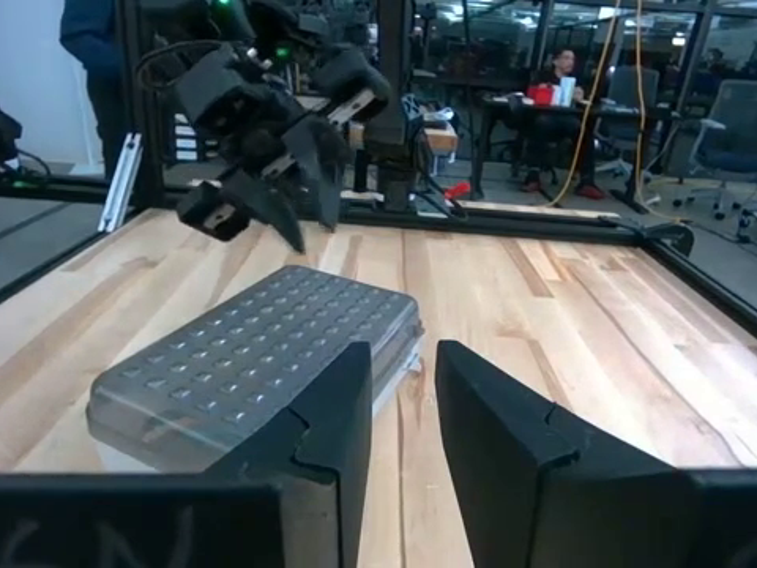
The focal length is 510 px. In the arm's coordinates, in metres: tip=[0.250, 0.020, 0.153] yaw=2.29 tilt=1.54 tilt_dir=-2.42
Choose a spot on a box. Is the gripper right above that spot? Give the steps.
Box: at (259, 355)
Going straight down, the gripper lands: below the image
Offset right in the image ≈ -0.073 m
Offset up in the image ≈ 0.173 m
Image right, in the arm's axes = (cos(yaw), sin(yaw)) = (cos(2.29), sin(2.29)) = (-0.659, 0.752)
Image up, in the arm's axes = (-sin(yaw), cos(yaw)) = (-0.752, -0.659)
Move = offset right × image right + offset up × image up = -0.073 × (-0.659, 0.752) + 0.173 × (-0.752, -0.659) = (-0.082, -0.169) m
Target = tip + move = (0.250, 0.020) + (-0.082, -0.169) = (0.168, -0.149) m
Distance to move = √((-0.082)² + (-0.169)²) = 0.188 m
Lined up (within 0.02 m)? 0.188 ≥ 0.02, so no
